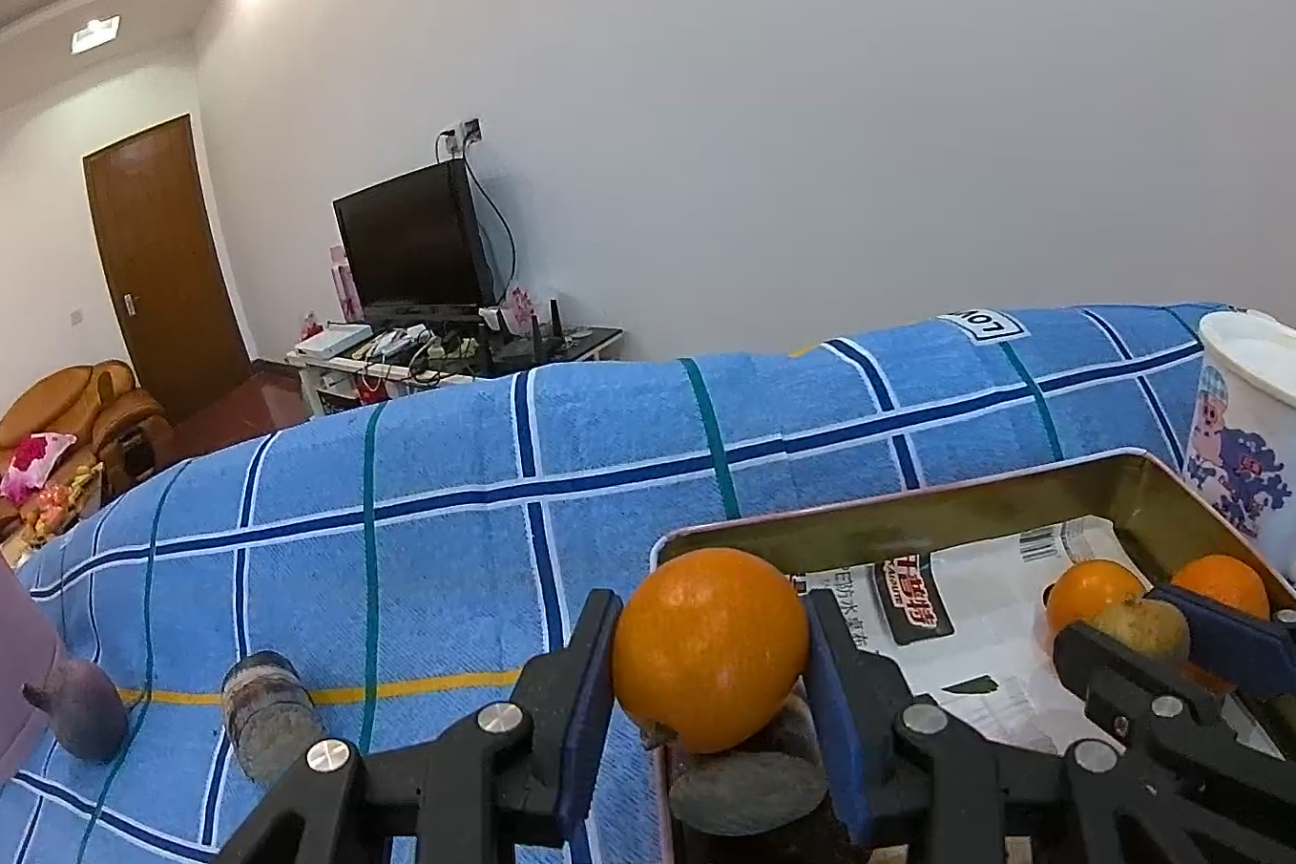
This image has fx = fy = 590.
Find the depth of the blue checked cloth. 23.2 cm
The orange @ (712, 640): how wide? 3.3 cm
